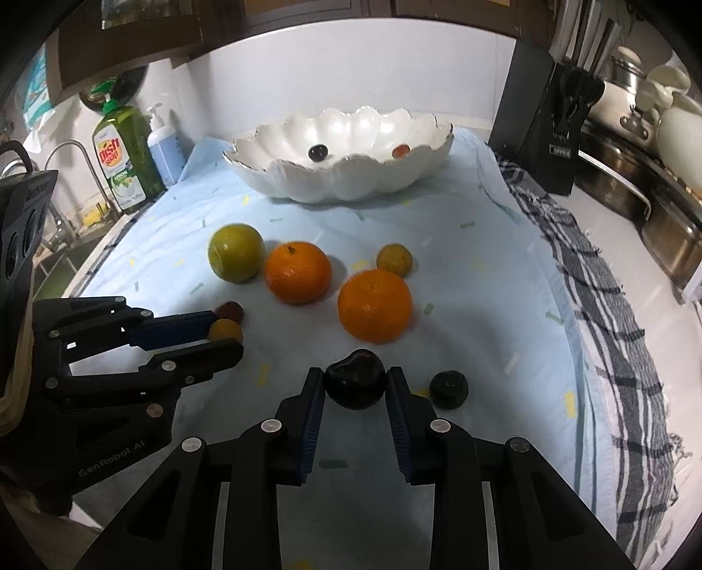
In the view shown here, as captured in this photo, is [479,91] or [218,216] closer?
[218,216]

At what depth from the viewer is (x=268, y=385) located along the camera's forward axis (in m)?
0.15

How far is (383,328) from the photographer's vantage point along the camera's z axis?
0.479 ft

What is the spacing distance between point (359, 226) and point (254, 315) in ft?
0.40

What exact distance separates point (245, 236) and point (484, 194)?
0.847 feet

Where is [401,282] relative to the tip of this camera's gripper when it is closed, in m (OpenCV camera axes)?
(0.025, -0.048, 0.024)

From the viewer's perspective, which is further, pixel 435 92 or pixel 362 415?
pixel 435 92

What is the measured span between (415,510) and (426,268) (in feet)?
0.52

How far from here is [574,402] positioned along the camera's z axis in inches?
4.38

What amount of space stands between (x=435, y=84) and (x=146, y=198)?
565 mm

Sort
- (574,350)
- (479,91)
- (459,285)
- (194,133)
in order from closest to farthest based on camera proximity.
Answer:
1. (574,350)
2. (459,285)
3. (479,91)
4. (194,133)

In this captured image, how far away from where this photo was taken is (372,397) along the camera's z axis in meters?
0.12

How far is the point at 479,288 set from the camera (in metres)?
0.18

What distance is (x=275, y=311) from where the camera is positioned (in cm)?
18.2

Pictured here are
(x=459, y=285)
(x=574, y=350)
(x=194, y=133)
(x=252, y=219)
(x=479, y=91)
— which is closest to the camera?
(x=574, y=350)

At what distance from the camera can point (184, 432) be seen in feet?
0.40

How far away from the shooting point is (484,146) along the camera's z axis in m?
0.33

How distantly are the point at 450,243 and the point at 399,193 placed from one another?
0.10m

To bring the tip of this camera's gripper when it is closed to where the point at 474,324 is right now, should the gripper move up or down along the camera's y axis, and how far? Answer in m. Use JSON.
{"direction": "up", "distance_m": 0.022}

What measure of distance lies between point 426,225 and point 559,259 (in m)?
0.14

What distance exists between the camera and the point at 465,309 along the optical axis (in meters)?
0.17

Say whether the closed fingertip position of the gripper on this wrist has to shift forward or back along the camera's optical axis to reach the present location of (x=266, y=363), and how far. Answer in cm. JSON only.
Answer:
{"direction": "forward", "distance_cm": 2.7}

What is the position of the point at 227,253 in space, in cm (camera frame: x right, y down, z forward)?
(-9.4, -3.6, 18.2)

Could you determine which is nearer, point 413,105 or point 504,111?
point 504,111

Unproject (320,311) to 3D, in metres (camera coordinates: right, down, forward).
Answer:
(-0.023, 0.007, 0.179)

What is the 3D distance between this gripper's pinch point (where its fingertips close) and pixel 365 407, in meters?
0.02

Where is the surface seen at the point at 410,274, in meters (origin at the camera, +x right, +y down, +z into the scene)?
(0.040, -0.020, 0.192)
